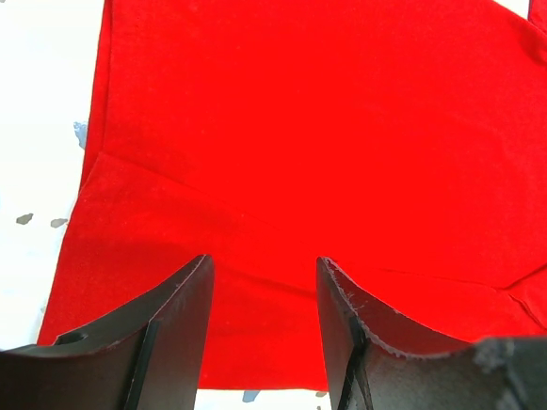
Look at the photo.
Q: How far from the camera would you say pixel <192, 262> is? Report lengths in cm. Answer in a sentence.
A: Seen from the camera, pixel <192, 262> lies at a depth of 13.5 cm.
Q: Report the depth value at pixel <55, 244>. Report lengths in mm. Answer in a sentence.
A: Pixel <55, 244> appears at a camera distance of 215 mm.
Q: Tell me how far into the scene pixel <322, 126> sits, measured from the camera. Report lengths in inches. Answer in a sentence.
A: The camera is separated from pixel <322, 126> by 10.6 in.
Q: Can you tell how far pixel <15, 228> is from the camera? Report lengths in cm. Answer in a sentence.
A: Along the camera's viewing axis, pixel <15, 228> is 20.7 cm out.
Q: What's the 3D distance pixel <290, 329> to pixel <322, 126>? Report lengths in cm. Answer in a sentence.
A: The straight-line distance between pixel <290, 329> and pixel <322, 126> is 15.3 cm.
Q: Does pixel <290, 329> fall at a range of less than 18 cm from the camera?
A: no
